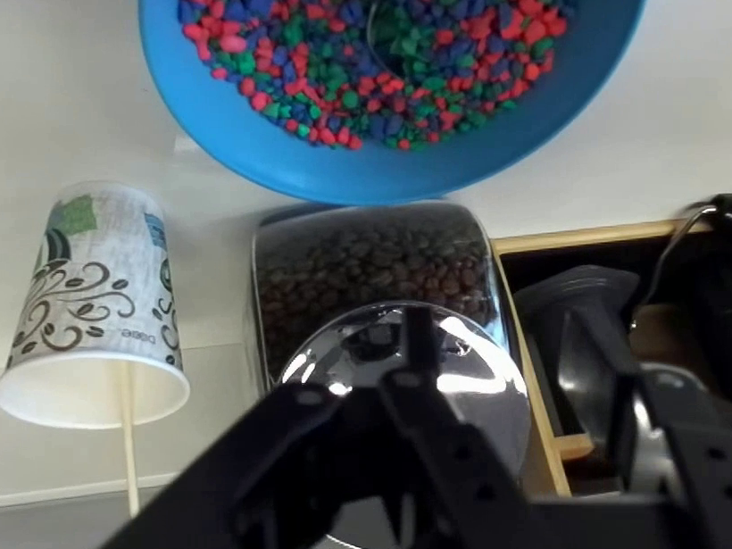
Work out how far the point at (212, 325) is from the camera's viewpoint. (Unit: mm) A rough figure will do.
Roughly 511 millimeters
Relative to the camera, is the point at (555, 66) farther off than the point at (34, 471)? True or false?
False
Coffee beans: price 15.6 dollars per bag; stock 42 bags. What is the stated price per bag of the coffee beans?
15.6 dollars
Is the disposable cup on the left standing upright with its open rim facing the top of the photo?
No, its rim faces the bottom.
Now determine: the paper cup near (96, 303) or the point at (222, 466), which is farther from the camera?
The paper cup near (96, 303)
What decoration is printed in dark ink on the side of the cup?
Swirling vines with leaf or bean shapes
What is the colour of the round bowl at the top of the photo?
The bowl is blue.
